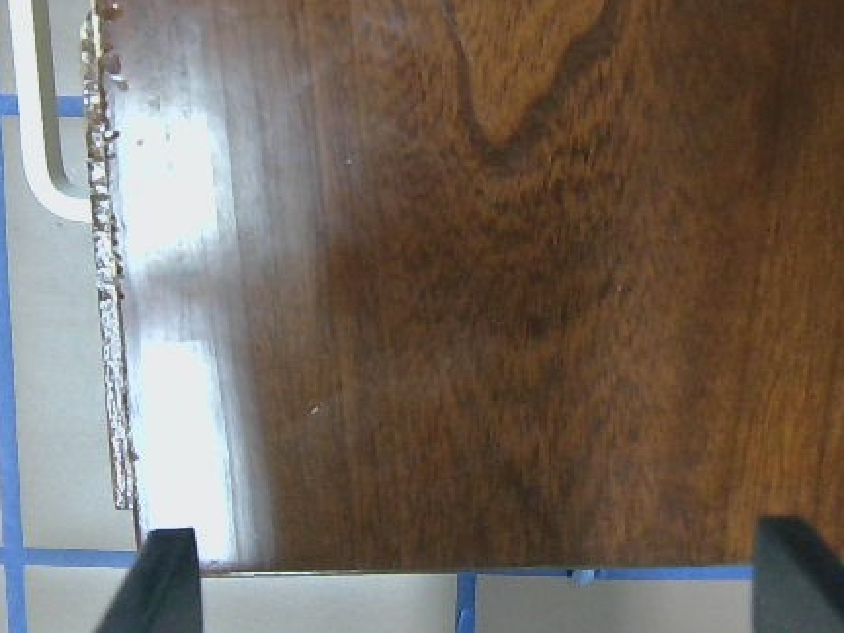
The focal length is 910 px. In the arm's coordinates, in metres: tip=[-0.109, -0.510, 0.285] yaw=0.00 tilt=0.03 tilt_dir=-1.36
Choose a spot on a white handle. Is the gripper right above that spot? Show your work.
White handle: at (53, 188)
Going straight down, the gripper lands at: (447, 390)
Gap right in the image ≈ -0.120 m
Gap up in the image ≈ 0.051 m
Image right, in the arm's axes = (cos(yaw), sin(yaw)) = (cos(0.00), sin(0.00)) = (1.000, 0.000)
Image up, in the arm's axes = (-sin(yaw), cos(yaw)) = (0.000, 1.000)
Move = gap right × image right + gap up × image up = -0.120 × (1.000, 0.000) + 0.051 × (0.000, 1.000) = (-0.120, 0.051) m
Target = tip + move = (-0.109, -0.510) + (-0.120, 0.051) = (-0.229, -0.459) m
Distance to move = √((-0.120)² + 0.051²) = 0.130 m
Lined up (within 0.02 m)? 0.130 ≥ 0.02, so no
